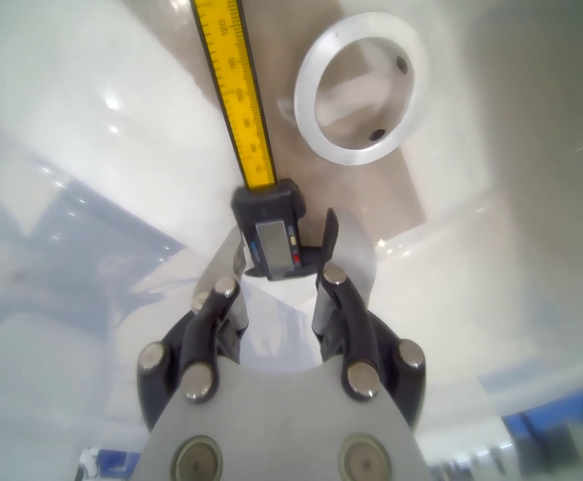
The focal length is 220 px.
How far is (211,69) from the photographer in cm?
7.3

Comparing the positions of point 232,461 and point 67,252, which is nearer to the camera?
point 232,461

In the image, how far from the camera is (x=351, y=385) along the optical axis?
0.179ft

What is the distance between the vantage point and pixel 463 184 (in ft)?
0.401

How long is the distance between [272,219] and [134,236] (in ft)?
0.297

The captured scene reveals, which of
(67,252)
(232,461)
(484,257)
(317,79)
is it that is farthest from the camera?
(484,257)

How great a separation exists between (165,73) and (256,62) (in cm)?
3.5

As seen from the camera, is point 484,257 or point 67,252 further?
point 484,257

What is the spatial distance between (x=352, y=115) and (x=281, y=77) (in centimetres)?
3.3

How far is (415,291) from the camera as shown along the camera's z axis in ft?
0.642

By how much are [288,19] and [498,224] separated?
0.181m

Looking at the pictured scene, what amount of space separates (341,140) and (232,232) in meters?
0.072

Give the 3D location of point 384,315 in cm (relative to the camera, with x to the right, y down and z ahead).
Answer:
(10.5, 8.7, 22.3)

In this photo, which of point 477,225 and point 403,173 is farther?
point 477,225

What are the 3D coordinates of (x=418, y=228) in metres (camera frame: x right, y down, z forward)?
(0.091, -0.002, 0.143)

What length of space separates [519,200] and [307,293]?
0.530ft

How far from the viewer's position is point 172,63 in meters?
0.080

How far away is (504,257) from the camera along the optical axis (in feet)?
0.563

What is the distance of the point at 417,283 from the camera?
0.188 meters

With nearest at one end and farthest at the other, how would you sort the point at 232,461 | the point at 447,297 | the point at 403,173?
the point at 232,461
the point at 403,173
the point at 447,297

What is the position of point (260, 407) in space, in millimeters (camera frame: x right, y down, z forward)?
(-5, 44, 53)

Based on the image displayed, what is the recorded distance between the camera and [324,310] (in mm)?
83

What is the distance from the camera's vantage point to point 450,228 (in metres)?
0.145
